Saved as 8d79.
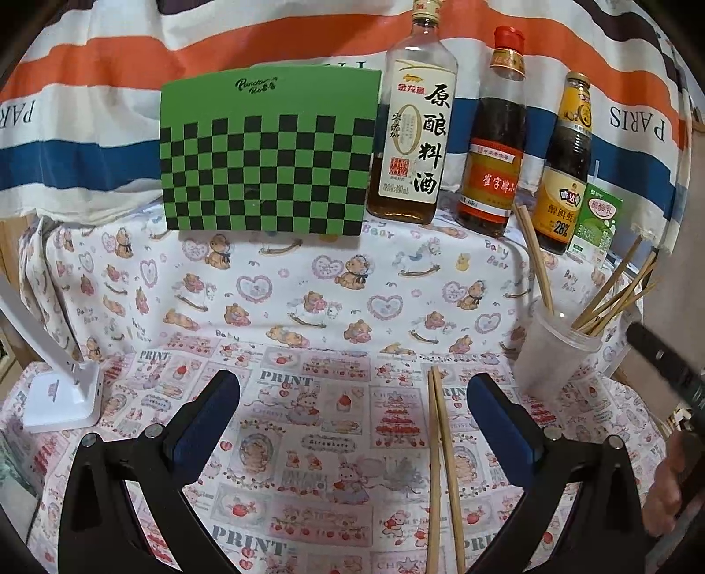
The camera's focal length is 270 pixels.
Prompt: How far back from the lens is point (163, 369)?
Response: ~9.4 in

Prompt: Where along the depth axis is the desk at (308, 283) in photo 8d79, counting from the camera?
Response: ~10.1 in

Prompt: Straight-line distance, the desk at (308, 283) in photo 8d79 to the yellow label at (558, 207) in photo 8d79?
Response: ~11.8 in

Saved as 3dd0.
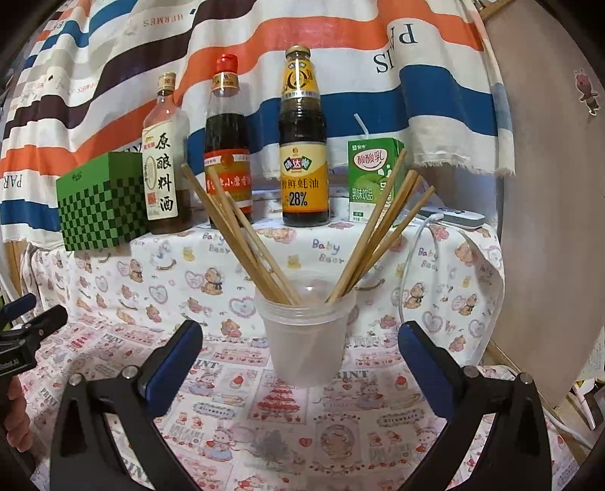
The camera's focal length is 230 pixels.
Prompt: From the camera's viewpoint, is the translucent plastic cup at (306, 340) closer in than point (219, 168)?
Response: Yes

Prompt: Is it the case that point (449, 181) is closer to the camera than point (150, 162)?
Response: No

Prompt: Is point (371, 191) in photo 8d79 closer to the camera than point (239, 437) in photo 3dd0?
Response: No

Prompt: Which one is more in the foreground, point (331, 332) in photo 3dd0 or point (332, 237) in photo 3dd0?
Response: Point (331, 332) in photo 3dd0

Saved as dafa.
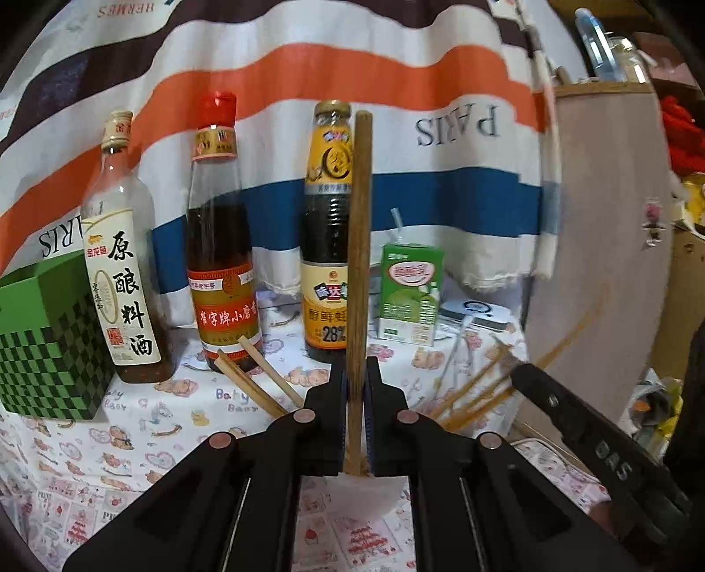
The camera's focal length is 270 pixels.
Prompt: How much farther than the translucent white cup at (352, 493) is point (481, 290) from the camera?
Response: ~2.4 in

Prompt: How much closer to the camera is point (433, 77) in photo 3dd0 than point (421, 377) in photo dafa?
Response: 4.9 in

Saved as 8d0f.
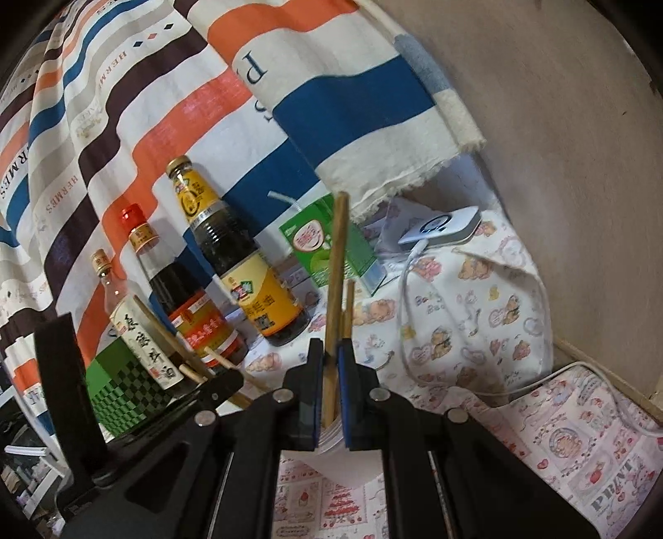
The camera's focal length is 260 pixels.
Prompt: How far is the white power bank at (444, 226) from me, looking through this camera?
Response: ~9.4 in

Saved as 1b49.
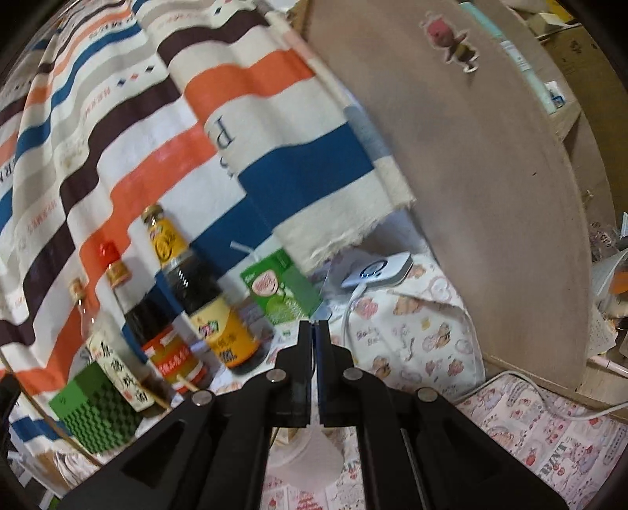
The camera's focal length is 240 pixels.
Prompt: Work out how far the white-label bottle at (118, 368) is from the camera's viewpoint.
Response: ~9.8 in

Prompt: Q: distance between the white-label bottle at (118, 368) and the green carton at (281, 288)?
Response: ~11.3 in

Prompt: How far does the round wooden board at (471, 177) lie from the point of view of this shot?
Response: ~6.3 in

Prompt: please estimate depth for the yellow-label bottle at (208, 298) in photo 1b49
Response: ~10.3 in

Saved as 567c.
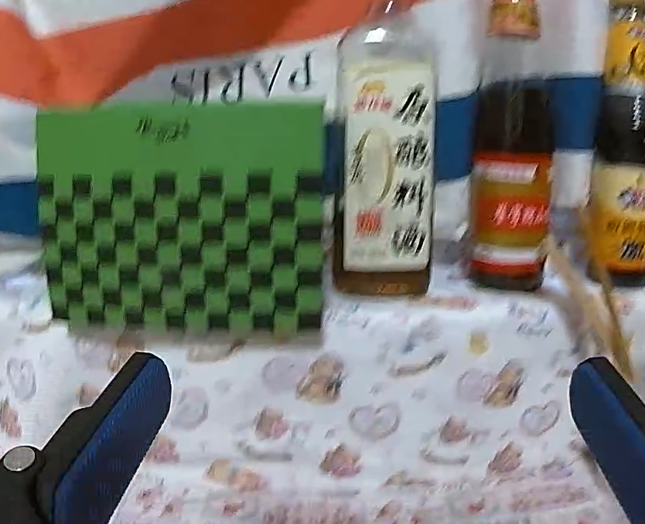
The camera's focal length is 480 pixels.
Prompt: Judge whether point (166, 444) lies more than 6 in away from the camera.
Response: Yes

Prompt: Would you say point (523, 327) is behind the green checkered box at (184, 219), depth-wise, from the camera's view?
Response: Yes

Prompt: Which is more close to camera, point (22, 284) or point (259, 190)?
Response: Point (259, 190)

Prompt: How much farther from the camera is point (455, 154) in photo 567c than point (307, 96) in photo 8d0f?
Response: 7.1 in

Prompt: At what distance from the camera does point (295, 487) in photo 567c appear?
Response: ~13.0 in

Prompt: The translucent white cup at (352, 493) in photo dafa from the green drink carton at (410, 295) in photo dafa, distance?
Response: ~8.0 in

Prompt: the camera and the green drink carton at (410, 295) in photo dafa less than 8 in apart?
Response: No

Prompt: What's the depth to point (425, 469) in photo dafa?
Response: ~2.2 in

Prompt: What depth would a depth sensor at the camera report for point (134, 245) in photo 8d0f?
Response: ~10.1 in

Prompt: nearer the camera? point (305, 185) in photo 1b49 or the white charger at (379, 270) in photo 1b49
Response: Point (305, 185) in photo 1b49

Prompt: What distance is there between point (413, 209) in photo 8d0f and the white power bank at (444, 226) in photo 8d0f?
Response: ~3.8 in

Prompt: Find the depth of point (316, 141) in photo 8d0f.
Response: ~6.9 in

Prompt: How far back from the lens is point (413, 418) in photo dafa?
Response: ~3.0 in

